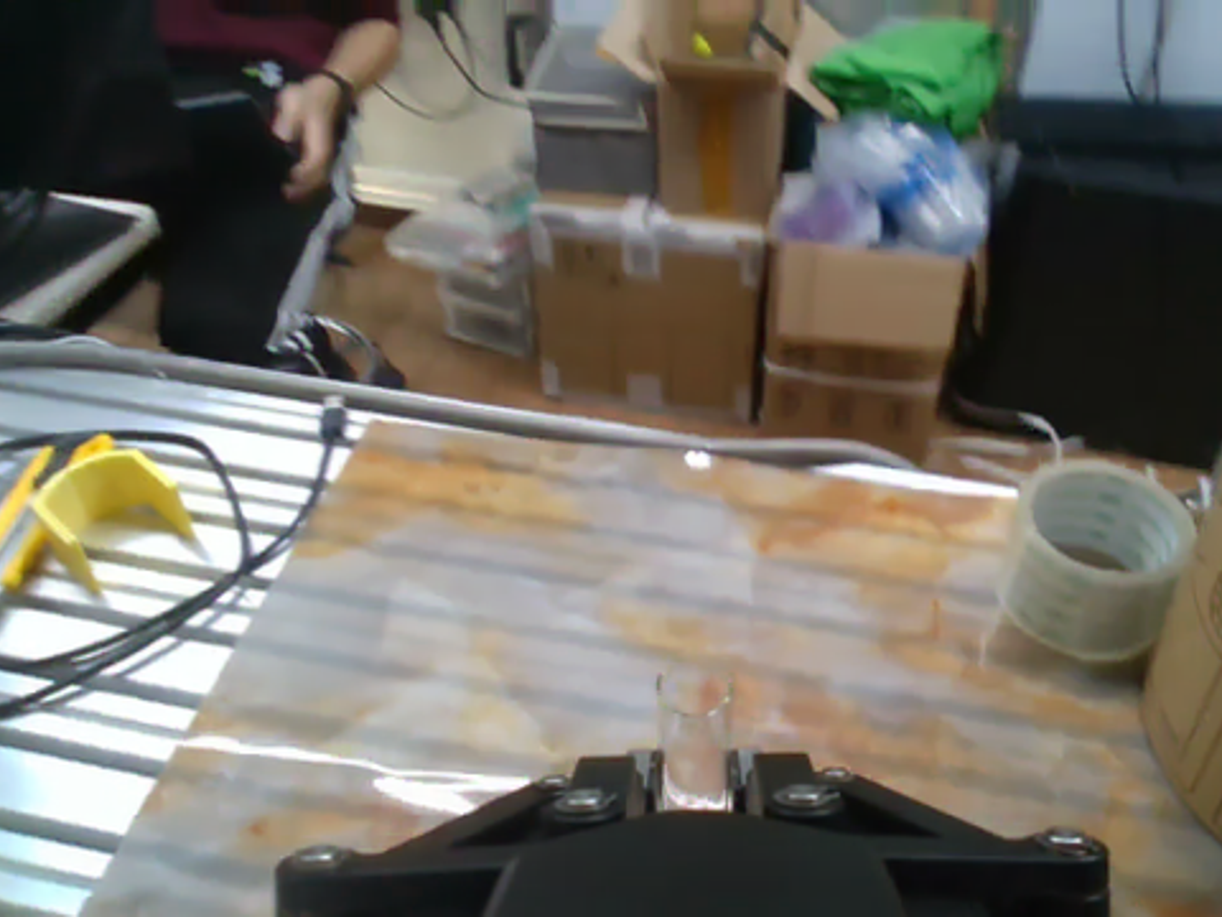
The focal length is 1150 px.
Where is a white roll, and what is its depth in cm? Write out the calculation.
Pixel: (1101, 548)
Endpoints: (1056, 647), (1127, 472)
Size in pixels = √((1127 − 1056)² + (647 − 472)²) = 189 px
Actual size ≈ 10.5 cm
Depth = focal length × actual size / size in pixels = 1150 × 10.5 / 189 = 63.9 cm
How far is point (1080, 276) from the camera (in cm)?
177.1
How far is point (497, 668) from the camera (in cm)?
62.1
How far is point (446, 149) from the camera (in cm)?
230.0
